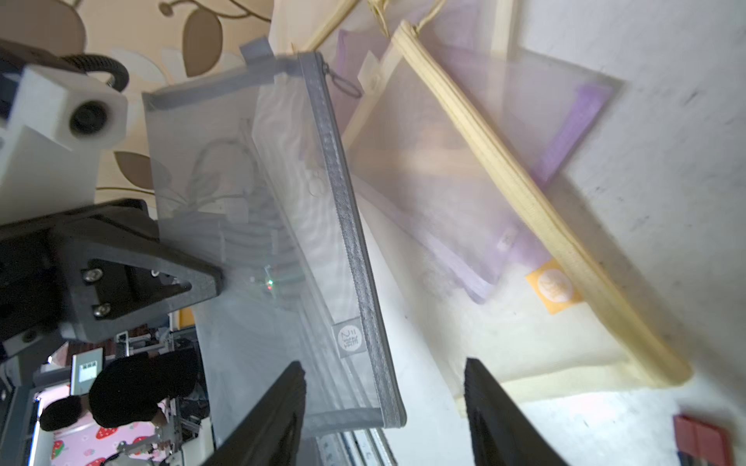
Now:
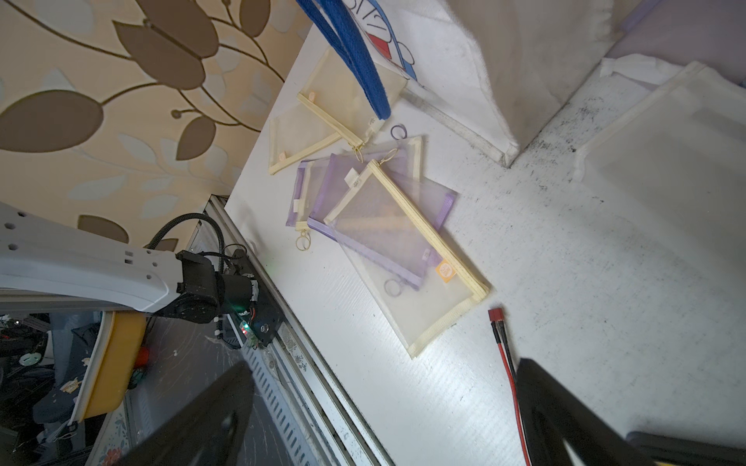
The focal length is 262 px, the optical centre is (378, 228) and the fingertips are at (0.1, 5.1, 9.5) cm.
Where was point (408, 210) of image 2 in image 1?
[472, 133]
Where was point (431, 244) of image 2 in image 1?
[521, 215]
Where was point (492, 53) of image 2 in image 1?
out of view
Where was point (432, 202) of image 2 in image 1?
[536, 111]
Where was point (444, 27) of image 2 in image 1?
out of view
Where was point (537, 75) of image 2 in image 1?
out of view
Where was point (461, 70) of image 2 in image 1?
out of view
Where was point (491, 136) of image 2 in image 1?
out of view
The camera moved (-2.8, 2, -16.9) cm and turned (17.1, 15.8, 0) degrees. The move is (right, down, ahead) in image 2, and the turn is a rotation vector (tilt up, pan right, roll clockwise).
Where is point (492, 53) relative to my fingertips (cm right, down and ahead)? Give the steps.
Match in image 1: out of view, so can't triangulate
Depth by eye: about 17.8 cm
Right of the camera: about 7.7 cm
Down from the camera: about -11.2 cm
From the fingertips = (right, down, depth) - fingertips = (7.7, -11.2, 17.8) - (0.1, 5.1, 9.5) = (7.6, -16.3, 8.3) cm
Between the fingers? no
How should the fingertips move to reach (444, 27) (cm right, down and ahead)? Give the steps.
Match in image 1: out of view, so can't triangulate
Depth by eye: about 15.5 cm
Right of the camera: about 3.9 cm
Down from the camera: about -11.1 cm
From the fingertips = (right, down, depth) - fingertips = (3.9, -11.1, 15.5) - (0.1, 5.1, 9.5) = (3.8, -16.2, 6.0) cm
Between the fingers? no
